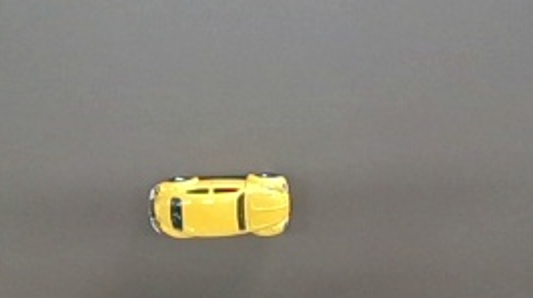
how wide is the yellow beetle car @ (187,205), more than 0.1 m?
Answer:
No
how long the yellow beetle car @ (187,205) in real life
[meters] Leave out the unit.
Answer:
0.107
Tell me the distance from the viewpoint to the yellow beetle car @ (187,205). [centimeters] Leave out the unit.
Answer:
59.2
